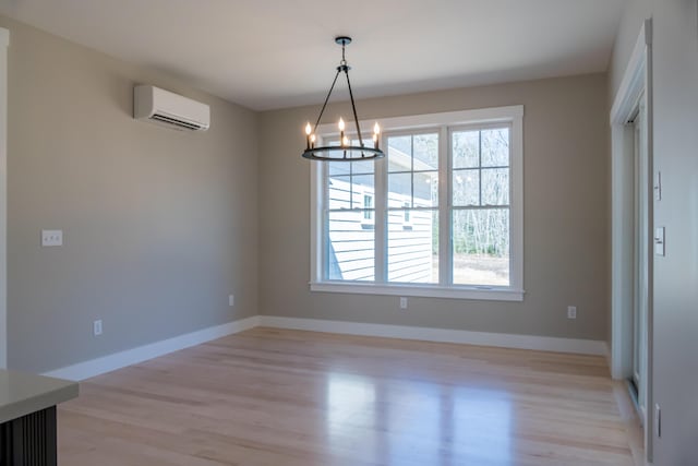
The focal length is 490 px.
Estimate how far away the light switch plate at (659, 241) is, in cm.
211.7
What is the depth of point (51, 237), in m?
3.748
